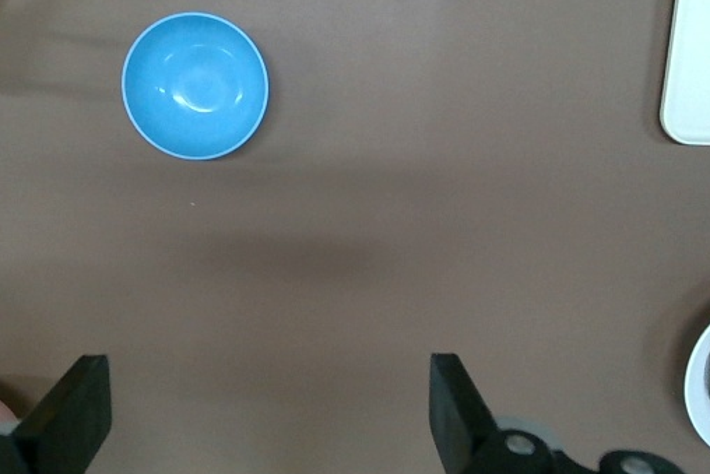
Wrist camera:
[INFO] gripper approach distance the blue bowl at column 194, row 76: 378 mm
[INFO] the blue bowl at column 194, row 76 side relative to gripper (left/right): Left
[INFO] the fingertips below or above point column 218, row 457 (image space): Above
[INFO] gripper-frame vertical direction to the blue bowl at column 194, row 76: Up
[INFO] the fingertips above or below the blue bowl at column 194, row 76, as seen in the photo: Below
